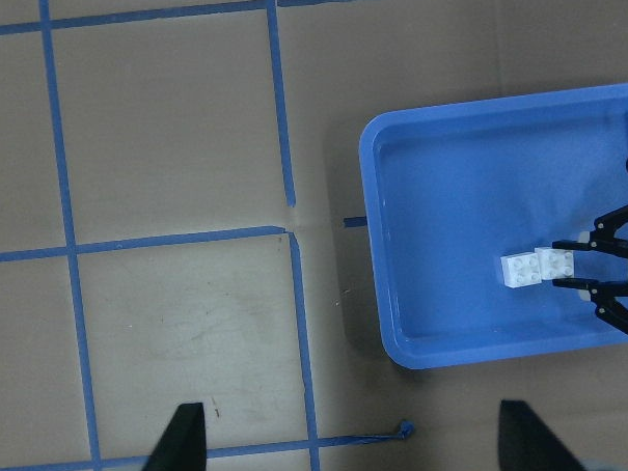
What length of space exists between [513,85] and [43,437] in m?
0.642

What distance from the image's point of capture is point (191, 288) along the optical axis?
52.6 cm

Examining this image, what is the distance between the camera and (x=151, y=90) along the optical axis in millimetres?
517

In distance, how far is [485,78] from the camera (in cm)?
51.7

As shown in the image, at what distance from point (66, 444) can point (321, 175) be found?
40.8 centimetres

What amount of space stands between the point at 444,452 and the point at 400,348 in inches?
5.56

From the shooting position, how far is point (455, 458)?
1.753ft

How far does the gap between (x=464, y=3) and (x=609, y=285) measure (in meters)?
0.325

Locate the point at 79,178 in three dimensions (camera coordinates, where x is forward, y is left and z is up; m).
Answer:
(0.521, 0.253, 0.061)

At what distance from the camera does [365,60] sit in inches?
20.33

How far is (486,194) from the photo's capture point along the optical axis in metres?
0.521

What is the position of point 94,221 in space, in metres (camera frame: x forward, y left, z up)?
(0.523, 0.237, 0.015)

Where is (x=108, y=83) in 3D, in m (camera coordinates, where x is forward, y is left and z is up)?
(0.516, 0.220, 0.163)

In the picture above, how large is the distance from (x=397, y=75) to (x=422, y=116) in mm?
65

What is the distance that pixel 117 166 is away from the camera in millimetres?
520

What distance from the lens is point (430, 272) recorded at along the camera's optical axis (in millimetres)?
525

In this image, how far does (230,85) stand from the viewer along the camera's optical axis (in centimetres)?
51.7

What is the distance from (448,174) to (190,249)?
0.292m
